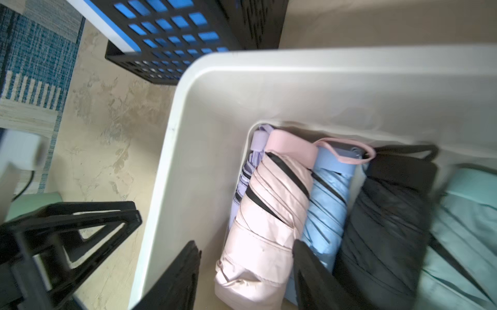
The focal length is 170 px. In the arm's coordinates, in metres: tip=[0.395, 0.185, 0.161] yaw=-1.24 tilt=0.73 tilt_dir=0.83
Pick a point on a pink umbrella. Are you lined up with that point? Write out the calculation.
Pink umbrella: pixel (269, 214)
Going straight down, the gripper lands at: (274, 228)
Offset right in the image ≈ -0.005 m
Offset up in the image ≈ 0.010 m
Image right, in the arm's axes = (cos(yaw), sin(yaw)) = (cos(-1.24), sin(-1.24)) = (0.325, -0.946)
Image up, in the arm's axes = (-sin(yaw), cos(yaw)) = (0.946, 0.325)
Move = offset right × image right + offset up × image up = -0.005 × (0.325, -0.946) + 0.010 × (0.946, 0.325) = (0.008, 0.008) m
Target = tip + move = (0.395, 0.185) + (0.008, 0.008) = (0.403, 0.193) m
Distance to move = √(0.008² + 0.008²) = 0.011 m
Lined up (within 0.02 m)? 0.011 < 0.02, so yes
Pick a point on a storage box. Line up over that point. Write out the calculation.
Storage box: pixel (188, 134)
Going straight down, the gripper lands at: (274, 228)
Offset right in the image ≈ -0.053 m
Offset up in the image ≈ 0.069 m
Image right, in the arm's axes = (cos(yaw), sin(yaw)) = (cos(-1.24), sin(-1.24)) = (0.325, -0.946)
Image up, in the arm's axes = (-sin(yaw), cos(yaw)) = (0.946, 0.325)
Move = offset right × image right + offset up × image up = -0.053 × (0.325, -0.946) + 0.069 × (0.946, 0.325) = (0.048, 0.073) m
Target = tip + move = (0.395, 0.185) + (0.048, 0.073) = (0.443, 0.258) m
Distance to move = √(0.048² + 0.073²) = 0.087 m
Lined up before moving (within 0.02 m)? 0.087 ≥ 0.02, so no
